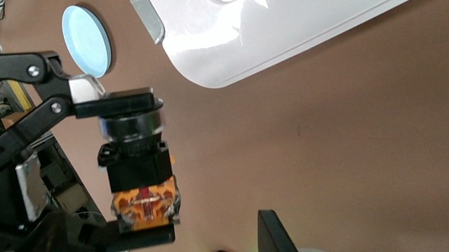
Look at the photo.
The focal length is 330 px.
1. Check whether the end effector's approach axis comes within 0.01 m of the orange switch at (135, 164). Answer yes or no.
no
